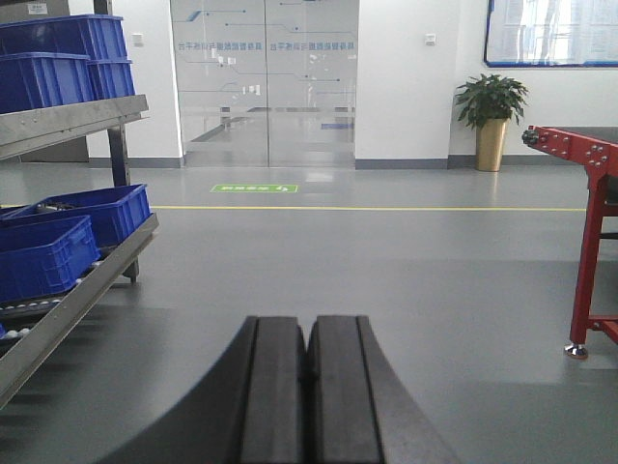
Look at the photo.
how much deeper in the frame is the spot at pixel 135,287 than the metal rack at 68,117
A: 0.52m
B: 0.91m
B
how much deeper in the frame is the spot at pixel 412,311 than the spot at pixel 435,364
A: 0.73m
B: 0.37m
B
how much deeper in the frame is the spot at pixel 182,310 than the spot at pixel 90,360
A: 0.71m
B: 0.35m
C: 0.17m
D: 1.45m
B
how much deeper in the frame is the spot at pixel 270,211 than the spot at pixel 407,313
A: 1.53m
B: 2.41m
A
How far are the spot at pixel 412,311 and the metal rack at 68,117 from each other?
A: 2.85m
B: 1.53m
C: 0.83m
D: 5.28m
B
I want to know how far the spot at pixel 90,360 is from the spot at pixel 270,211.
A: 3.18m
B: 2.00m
B
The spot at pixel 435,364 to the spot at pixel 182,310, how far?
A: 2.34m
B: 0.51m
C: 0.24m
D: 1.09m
D
